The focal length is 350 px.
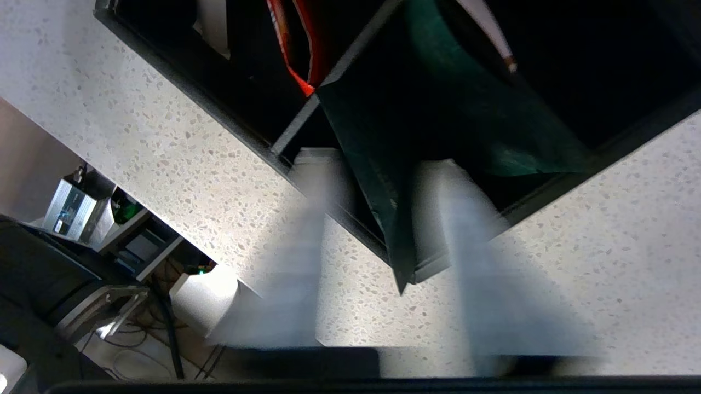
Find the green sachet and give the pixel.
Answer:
(438, 126)

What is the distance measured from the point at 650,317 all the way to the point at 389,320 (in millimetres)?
147

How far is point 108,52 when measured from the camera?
0.182m

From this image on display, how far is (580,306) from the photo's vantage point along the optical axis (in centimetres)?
20.2

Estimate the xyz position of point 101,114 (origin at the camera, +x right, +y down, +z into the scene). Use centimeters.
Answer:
(-14.0, -4.7, 19.5)

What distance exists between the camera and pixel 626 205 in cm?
18.1

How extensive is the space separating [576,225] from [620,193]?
1.02 inches

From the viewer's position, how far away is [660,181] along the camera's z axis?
17.4 cm

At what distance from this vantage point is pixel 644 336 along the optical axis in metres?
0.201

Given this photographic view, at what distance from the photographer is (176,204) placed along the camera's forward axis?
211 mm

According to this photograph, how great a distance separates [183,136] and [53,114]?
7.9 centimetres

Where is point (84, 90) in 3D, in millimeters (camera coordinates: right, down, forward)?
(-146, -60, 191)

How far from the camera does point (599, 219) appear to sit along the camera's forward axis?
186 millimetres

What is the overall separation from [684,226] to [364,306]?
0.575 feet

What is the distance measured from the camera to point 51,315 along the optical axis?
1.178 ft
